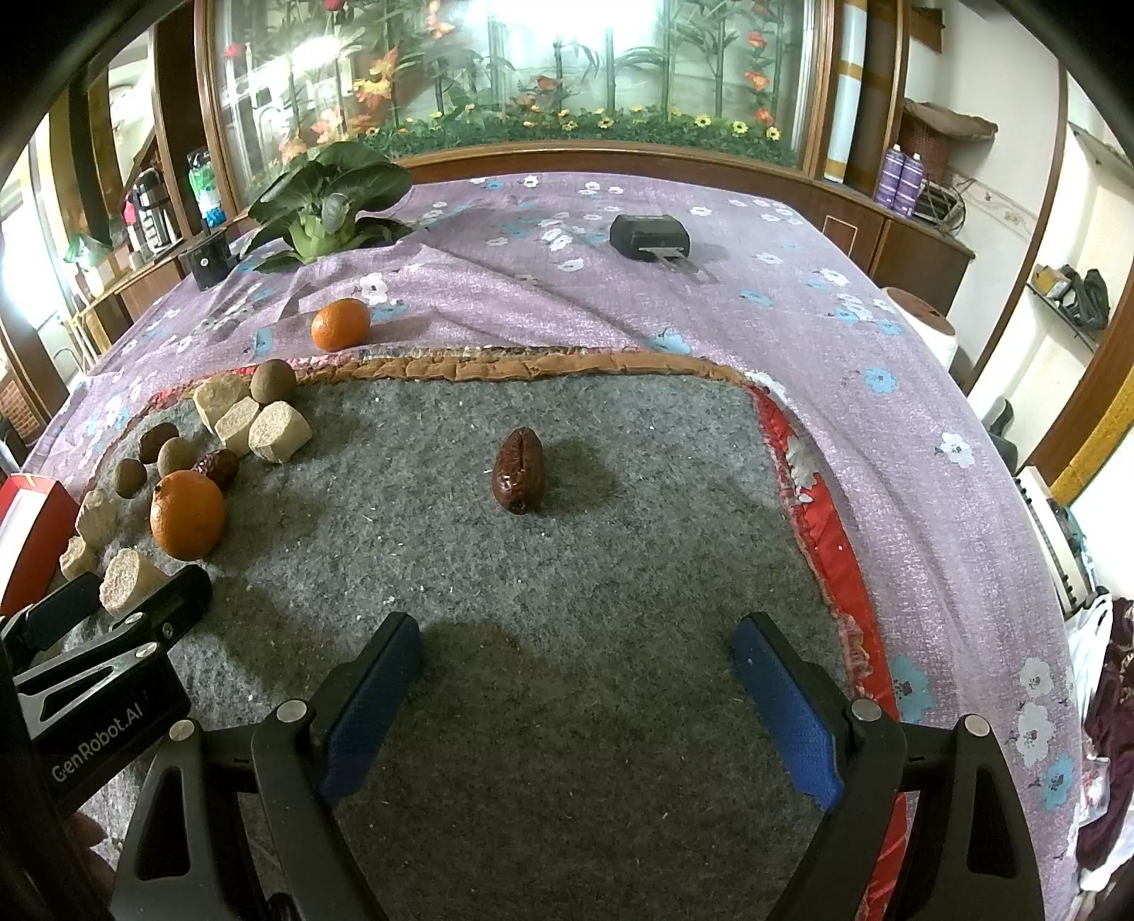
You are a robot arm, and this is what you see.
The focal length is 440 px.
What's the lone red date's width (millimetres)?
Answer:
17 mm
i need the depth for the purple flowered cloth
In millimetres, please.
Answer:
244 mm
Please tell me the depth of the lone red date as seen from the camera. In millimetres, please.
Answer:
131 mm
